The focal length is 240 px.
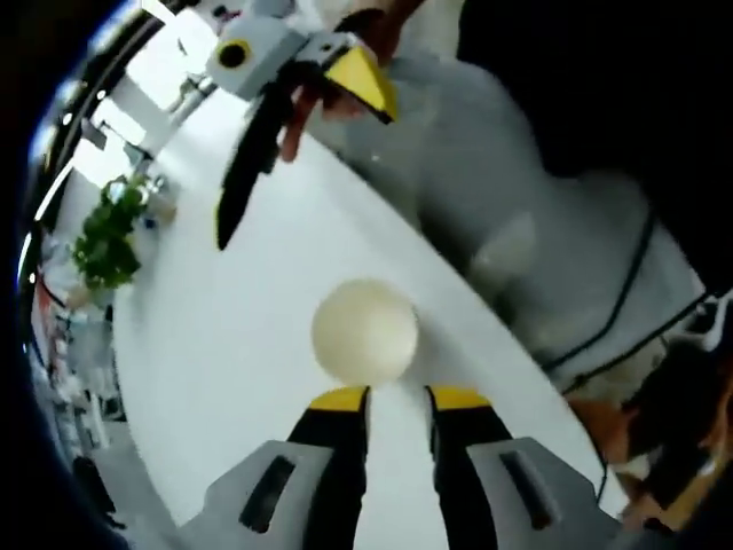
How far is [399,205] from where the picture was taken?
31.4 cm

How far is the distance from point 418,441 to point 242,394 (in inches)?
9.88

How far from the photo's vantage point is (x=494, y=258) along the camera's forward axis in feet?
0.769

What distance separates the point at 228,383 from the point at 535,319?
0.416 metres

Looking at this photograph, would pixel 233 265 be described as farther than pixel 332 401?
Yes

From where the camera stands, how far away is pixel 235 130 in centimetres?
50.4

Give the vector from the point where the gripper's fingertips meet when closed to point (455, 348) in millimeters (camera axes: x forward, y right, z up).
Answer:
(112, 66, -17)

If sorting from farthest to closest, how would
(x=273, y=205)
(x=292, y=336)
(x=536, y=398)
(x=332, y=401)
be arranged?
(x=273, y=205) → (x=292, y=336) → (x=536, y=398) → (x=332, y=401)

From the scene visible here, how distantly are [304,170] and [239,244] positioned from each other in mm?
164

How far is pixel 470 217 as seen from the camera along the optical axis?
0.235m

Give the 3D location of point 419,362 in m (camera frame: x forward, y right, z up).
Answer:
(0.240, 0.028, -0.082)

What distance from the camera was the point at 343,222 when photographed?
306 millimetres

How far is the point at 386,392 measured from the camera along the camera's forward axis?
0.239 m

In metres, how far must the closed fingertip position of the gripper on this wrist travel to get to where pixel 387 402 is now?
0.135

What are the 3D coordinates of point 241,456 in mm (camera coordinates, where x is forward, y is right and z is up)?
(248, -234, -269)

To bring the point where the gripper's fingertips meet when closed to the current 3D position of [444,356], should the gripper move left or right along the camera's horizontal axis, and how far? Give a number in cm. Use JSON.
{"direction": "right", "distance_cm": 5.6}

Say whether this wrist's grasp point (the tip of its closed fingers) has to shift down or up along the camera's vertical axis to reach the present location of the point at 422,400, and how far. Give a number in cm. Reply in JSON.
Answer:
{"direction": "down", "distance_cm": 7.1}

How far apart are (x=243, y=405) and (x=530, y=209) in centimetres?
41.9

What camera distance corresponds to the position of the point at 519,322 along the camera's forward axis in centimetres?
23.7

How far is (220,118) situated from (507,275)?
1.069 metres

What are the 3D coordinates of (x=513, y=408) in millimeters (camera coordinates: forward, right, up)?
(205, 125, -130)

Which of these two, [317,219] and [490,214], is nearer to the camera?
[490,214]

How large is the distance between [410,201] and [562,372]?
27.0 cm

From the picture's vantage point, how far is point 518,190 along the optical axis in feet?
0.577

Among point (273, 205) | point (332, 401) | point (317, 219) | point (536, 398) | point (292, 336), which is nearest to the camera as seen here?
point (332, 401)

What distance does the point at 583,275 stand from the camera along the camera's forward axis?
15.4cm

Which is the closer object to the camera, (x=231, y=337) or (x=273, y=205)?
(x=231, y=337)
